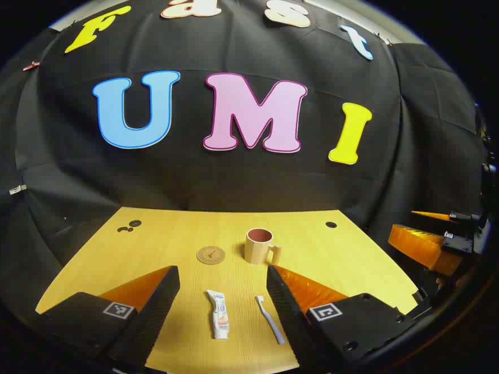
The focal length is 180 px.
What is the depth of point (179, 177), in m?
0.686
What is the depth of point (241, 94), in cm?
51.8
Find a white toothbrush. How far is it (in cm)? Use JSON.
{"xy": [269, 319], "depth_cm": 29.2}
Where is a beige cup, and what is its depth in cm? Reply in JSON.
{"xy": [260, 246], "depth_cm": 46.1}
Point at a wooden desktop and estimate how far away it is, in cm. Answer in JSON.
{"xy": [158, 247], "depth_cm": 54.0}
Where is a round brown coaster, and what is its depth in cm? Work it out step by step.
Pixel: (210, 255)
Opposite edges: (196, 255), (225, 255)
Apparent size = 225 - 196 = 29 px
Physical size: about 8.9 cm
Depth = focal length * physical size / apparent size = 180 * 8.9 / 29 = 55.2 cm
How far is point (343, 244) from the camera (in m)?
0.553
